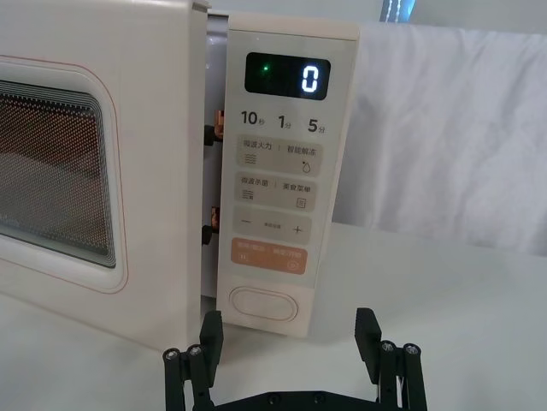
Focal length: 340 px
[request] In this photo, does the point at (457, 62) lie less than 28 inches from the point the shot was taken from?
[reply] Yes
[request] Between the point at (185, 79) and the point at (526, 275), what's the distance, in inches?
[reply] 20.3 inches
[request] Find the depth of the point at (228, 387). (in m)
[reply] 0.253 meters
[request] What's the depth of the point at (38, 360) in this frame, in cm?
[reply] 25.5 centimeters
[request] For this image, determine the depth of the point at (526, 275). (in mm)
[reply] 455 millimeters
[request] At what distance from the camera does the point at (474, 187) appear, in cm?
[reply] 57.1 centimeters
